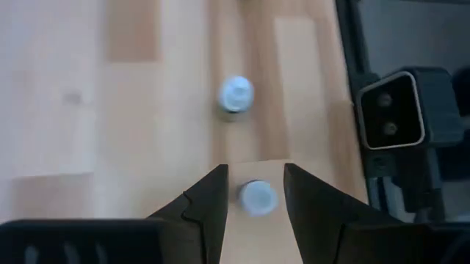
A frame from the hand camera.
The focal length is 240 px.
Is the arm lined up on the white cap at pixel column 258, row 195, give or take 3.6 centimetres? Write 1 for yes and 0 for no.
1
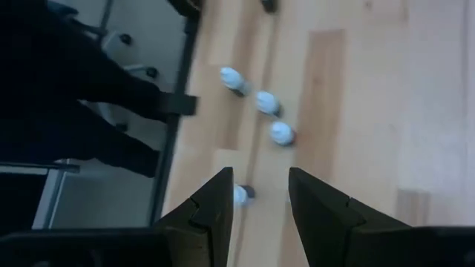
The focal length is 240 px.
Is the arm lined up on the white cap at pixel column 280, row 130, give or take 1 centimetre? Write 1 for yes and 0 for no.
0
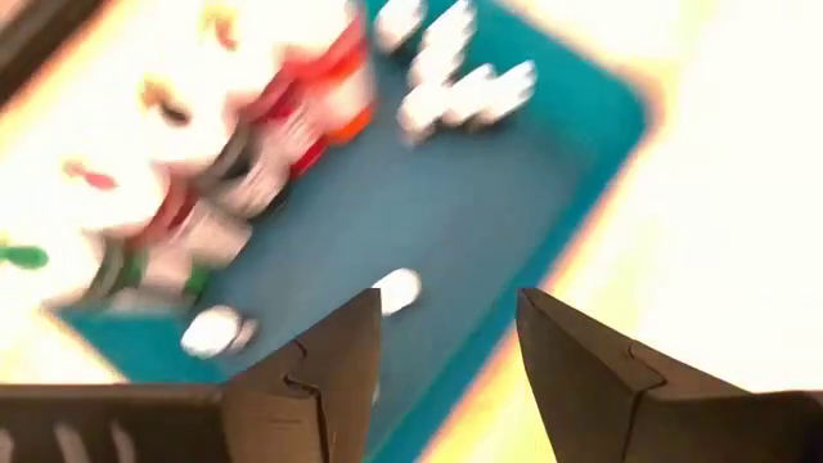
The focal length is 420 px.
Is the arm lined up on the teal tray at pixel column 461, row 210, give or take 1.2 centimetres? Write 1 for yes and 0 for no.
0
